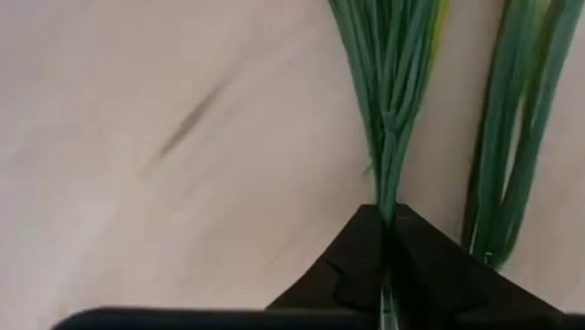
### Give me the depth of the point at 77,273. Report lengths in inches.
5.2 inches

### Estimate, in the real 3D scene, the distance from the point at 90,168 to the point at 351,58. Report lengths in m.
0.082 metres

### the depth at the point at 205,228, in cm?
12.2 centimetres

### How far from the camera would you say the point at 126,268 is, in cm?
12.8 centimetres

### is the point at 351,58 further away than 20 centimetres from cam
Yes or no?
No

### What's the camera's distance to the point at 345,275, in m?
0.067 metres

